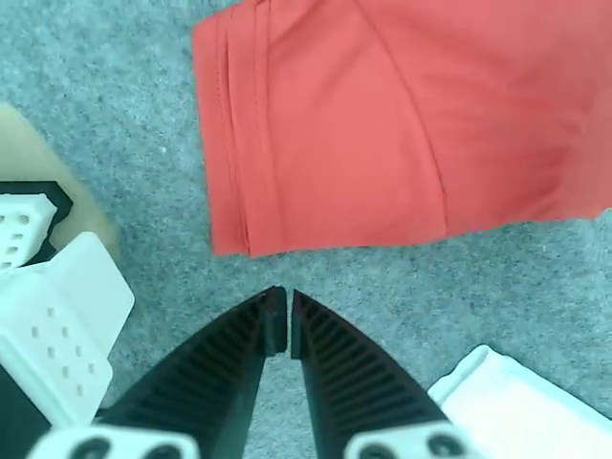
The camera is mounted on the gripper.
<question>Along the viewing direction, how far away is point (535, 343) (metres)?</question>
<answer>0.27 metres</answer>
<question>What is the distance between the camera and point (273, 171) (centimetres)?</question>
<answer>21 centimetres</answer>
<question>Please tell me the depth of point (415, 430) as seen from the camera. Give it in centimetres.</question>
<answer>8 centimetres</answer>
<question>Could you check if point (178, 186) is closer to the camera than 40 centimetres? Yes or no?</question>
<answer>yes</answer>
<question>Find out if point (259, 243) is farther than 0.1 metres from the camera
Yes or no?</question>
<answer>yes</answer>
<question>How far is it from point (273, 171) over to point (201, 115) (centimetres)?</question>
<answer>4 centimetres</answer>
